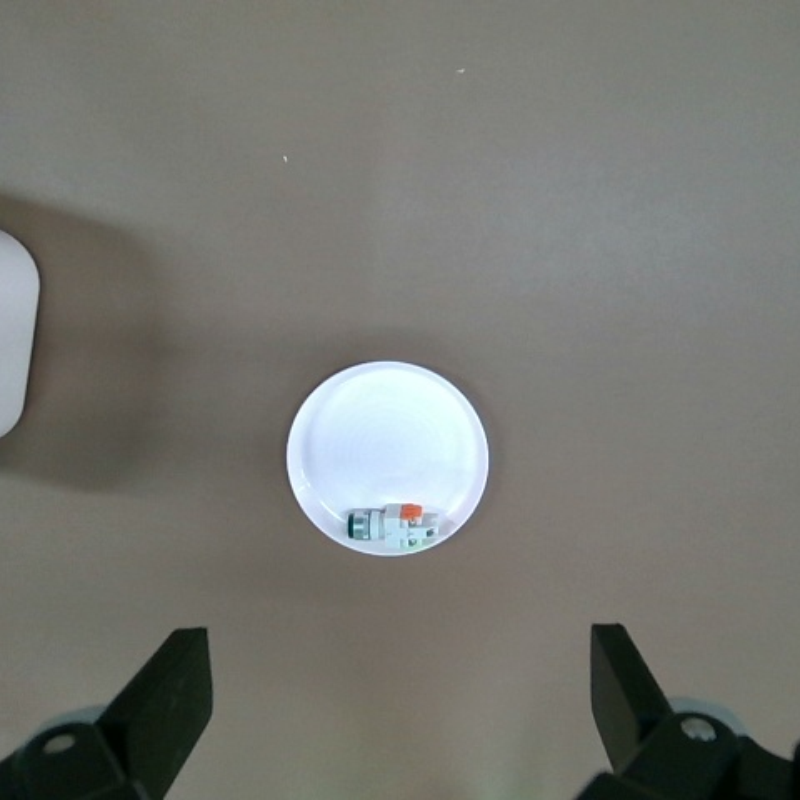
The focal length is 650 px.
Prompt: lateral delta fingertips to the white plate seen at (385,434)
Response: Left 1.5 inches.

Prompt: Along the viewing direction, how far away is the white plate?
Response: Around 23.5 inches.

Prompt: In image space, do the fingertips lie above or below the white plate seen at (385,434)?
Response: Below.

